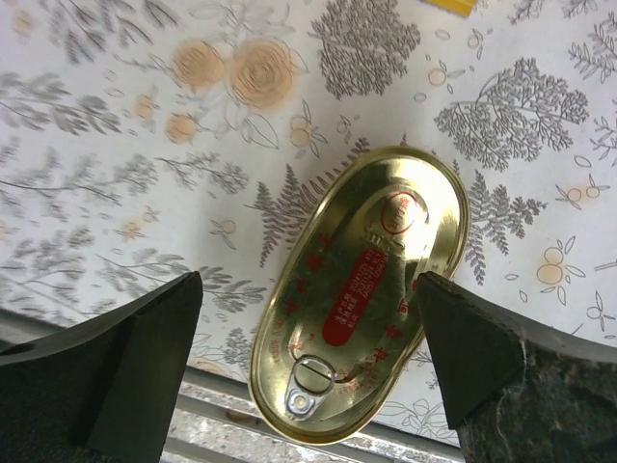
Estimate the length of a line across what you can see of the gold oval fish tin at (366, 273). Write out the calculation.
Real size ≈ 14.6 cm
Opposite edges: (288, 437), (424, 154)
Size in pixels = √((424 - 288)² + (437 - 154)²) = 314 px
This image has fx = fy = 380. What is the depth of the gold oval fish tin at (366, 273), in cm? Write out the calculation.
Distance = focal length · real size / size in pixels = 380 · 14.6 / 314 = 17.7 cm
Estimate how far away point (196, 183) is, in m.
0.226
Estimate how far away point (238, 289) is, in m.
0.225
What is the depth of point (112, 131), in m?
0.232
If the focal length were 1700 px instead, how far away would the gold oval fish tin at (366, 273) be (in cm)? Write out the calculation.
Distance = focal length · real size / size in pixels = 1700 · 14.6 / 314 = 79.0 cm
